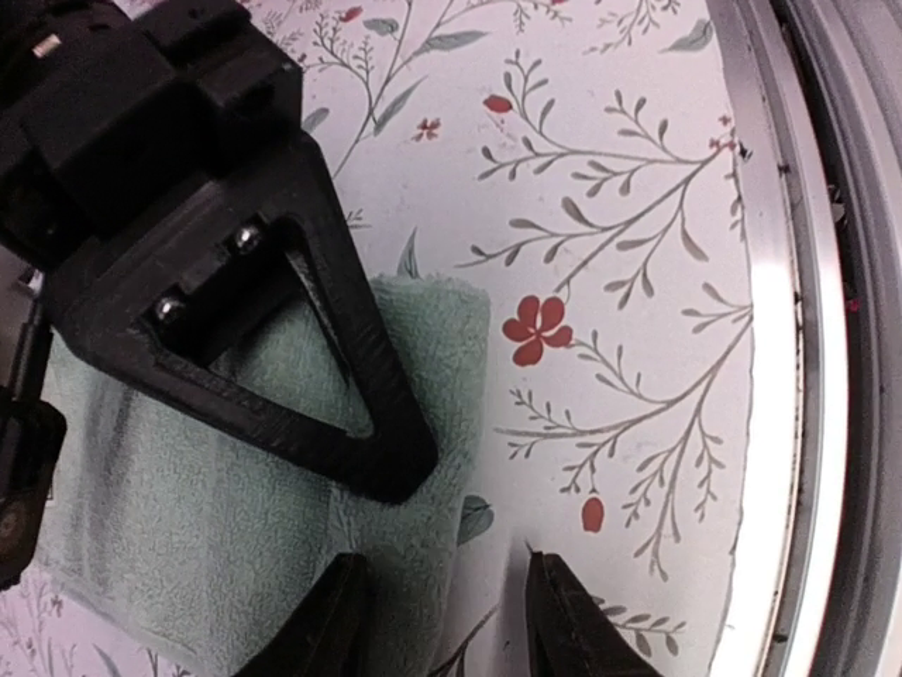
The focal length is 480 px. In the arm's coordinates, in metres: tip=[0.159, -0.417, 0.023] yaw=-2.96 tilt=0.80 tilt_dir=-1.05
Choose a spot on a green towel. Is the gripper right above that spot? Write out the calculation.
Green towel: at (183, 532)
Spot straight below the gripper: (474, 559)
Gap right in the image ≈ -0.094 m
Gap up in the image ≈ -0.002 m
Image right, in the arm's axes = (cos(yaw), sin(yaw)) = (cos(-2.96), sin(-2.96)) = (-0.984, -0.181)
Image up, in the arm's axes = (-sin(yaw), cos(yaw)) = (0.181, -0.984)
Move = gap right · image right + gap up · image up = -0.094 · (-0.984, -0.181) + (-0.002) · (0.181, -0.984) = (0.092, 0.019) m
Goal = tip + move = (0.159, -0.417) + (0.092, 0.019) = (0.251, -0.398) m
Distance to move = √(0.092² + 0.019²) = 0.094 m
Lined up (within 0.02 m)? 0.094 ≥ 0.02, so no
